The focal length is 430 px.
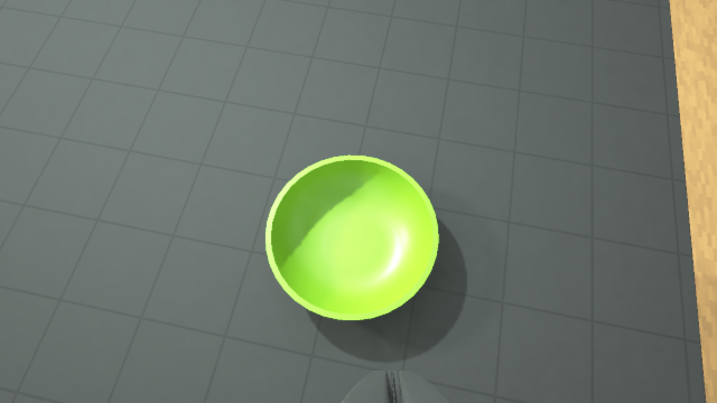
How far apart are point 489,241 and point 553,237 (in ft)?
0.131

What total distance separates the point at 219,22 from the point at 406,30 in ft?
0.472

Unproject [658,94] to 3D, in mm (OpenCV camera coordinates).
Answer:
(211, -75, 301)

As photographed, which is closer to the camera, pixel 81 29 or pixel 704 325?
pixel 81 29

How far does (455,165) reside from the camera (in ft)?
0.921

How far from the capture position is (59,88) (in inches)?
12.07

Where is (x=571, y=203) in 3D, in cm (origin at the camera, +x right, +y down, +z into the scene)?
(13.5, 0.1, 27.0)

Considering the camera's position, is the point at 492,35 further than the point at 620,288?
Yes

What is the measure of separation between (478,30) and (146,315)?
0.982ft

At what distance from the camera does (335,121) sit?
0.966 ft

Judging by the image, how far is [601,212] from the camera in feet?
0.877

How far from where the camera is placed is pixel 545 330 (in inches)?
9.47

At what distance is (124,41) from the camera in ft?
1.058

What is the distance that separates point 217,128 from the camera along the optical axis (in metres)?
0.293

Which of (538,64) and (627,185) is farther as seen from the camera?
(538,64)

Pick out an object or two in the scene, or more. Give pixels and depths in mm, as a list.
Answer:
- bowl (352, 237): 258 mm

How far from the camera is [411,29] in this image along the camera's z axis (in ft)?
1.066

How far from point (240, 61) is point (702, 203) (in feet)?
4.093
